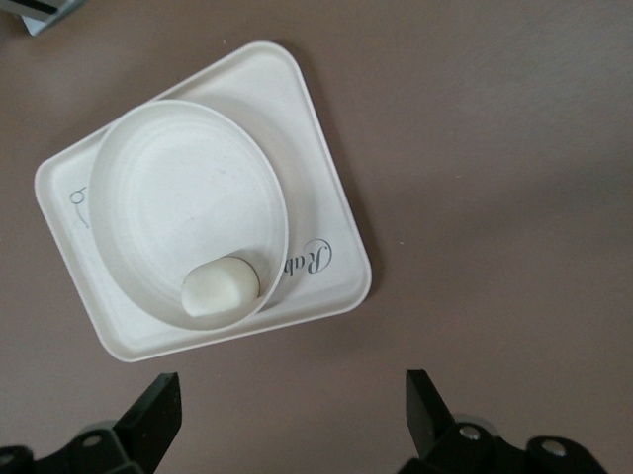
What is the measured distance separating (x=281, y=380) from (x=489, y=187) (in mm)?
245

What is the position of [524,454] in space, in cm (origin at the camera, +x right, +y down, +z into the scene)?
(5.4, 5.7, 10.0)

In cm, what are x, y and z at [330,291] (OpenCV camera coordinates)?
(1.0, 4.4, 31.7)

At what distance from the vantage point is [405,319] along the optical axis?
30.5cm

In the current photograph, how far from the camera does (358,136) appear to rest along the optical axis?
28.4 centimetres

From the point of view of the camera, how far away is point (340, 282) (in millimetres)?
313

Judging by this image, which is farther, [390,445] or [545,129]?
[390,445]

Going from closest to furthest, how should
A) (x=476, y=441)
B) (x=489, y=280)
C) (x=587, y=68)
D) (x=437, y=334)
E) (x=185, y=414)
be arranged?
(x=476, y=441), (x=587, y=68), (x=489, y=280), (x=437, y=334), (x=185, y=414)

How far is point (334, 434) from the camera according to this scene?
350 mm

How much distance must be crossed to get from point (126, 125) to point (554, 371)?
1.264 feet

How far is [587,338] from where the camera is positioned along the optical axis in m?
0.265

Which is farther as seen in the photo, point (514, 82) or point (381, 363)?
point (381, 363)

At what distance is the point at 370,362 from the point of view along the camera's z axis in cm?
32.3

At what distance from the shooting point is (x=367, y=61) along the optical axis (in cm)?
27.0

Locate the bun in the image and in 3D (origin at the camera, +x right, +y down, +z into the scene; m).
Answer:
(220, 287), at (-0.084, 0.042, 0.324)

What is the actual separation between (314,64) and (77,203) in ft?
0.913

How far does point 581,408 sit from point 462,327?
10.1cm

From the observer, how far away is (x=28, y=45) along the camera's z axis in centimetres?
36.0
